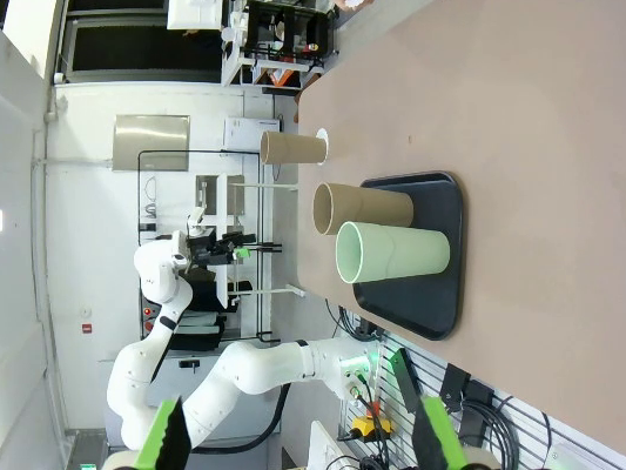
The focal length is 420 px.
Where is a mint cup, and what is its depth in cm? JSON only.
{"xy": [372, 252], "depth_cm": 55.0}
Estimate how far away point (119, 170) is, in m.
4.11
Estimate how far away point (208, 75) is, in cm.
417.8
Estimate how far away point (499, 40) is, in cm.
44.0
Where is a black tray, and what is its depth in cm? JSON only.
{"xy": [419, 303], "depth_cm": 68.4}
